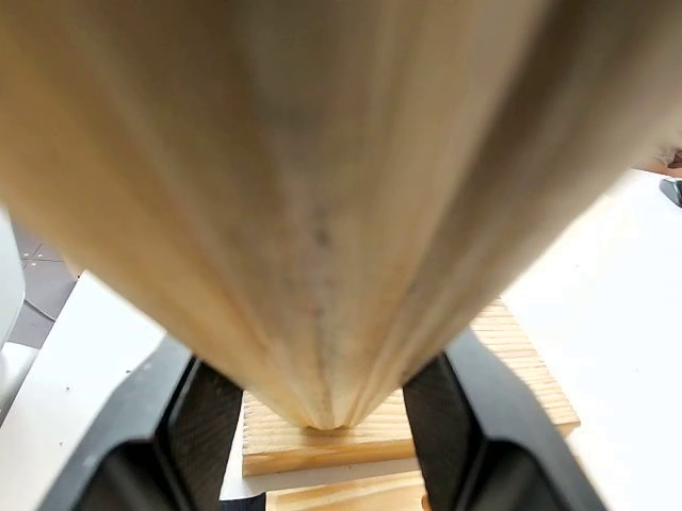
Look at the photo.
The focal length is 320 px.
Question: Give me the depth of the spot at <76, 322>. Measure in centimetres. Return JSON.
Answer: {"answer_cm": 23.2}

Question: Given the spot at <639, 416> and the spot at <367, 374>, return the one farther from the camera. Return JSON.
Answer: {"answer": "spot at <639, 416>"}

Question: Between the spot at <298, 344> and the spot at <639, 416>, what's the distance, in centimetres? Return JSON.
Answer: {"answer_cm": 35.2}

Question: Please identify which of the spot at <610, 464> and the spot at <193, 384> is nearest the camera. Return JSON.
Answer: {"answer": "spot at <193, 384>"}

